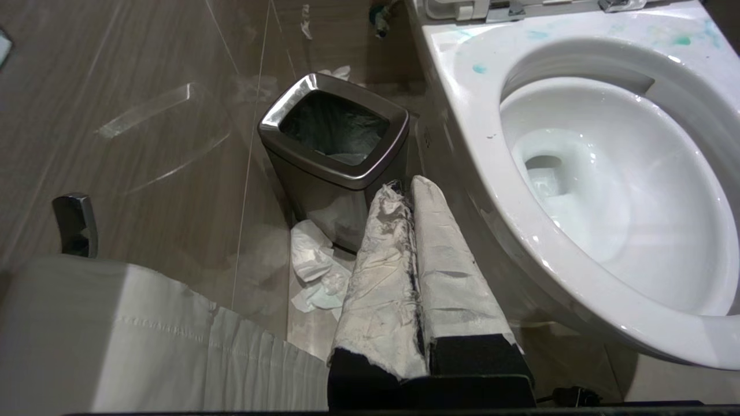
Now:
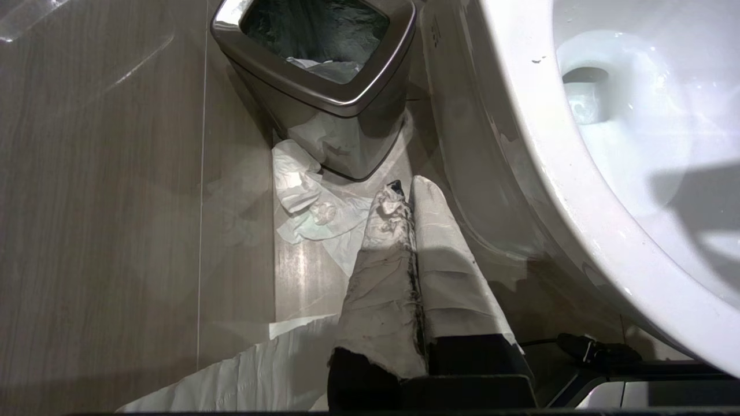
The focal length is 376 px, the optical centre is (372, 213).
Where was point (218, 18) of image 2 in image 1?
[264, 122]
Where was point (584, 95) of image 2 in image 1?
[546, 177]
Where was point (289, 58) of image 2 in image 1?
[313, 149]
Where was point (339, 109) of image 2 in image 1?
[350, 183]
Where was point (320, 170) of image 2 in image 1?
[332, 246]
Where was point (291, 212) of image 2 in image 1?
[305, 282]
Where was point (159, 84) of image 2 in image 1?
[220, 158]
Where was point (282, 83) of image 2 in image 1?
[307, 165]
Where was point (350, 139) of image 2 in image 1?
[358, 217]
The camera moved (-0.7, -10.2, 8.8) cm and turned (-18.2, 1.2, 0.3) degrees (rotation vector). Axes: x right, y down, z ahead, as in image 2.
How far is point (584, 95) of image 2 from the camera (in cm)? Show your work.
Same point in image 1: (546, 177)
Lens distortion: small
Without the rotation = (546, 177) rotated by (18.2, -1.2, -0.3) degrees = (551, 48)
Disparity in y = 48 - 95 = -47 px
Pixels from centre = 48 - 213 = -165 px
Depth = (focal length * move down - pixels from centre * move ahead) / disparity = (376 * (-10.2) - (-165) * 8.8) / (-47) = (-3835.2 - (-1452)) / (-47) = -2383.2 / (-47) = 50.7 cm
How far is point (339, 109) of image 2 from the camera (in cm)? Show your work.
Same point in image 1: (350, 183)
Lens distortion: small
Without the rotation = (350, 183) rotated by (18.2, -1.2, -0.3) degrees = (339, 55)
Disparity in y = 55 - 109 = -54 px
Pixels from centre = 55 - 213 = -158 px
Depth = (focal length * move down - pixels from centre * move ahead) / disparity = (376 * (-10.2) - (-158) * 8.8) / (-54) = (-3835.2 - (-1390.4)) / (-54) = -2444.8 / (-54) = 45.3 cm
